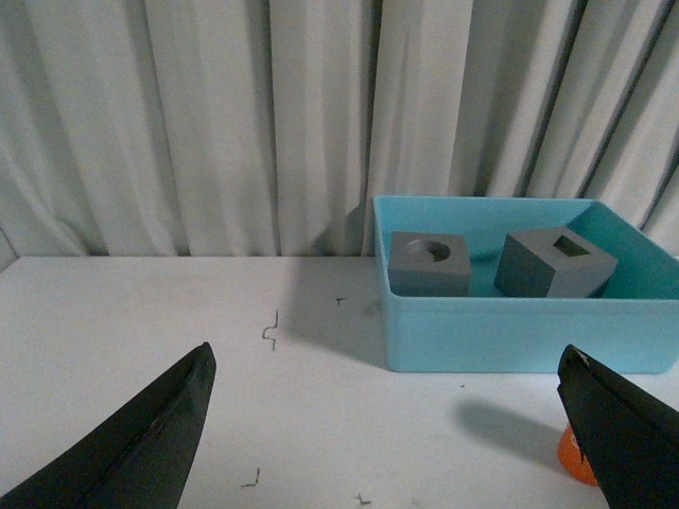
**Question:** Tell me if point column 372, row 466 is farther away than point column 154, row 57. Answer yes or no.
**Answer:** No

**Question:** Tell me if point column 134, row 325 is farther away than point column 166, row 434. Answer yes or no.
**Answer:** Yes

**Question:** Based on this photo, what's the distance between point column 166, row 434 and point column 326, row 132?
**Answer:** Roughly 482 mm in a straight line.

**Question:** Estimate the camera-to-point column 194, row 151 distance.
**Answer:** That's 523 mm.

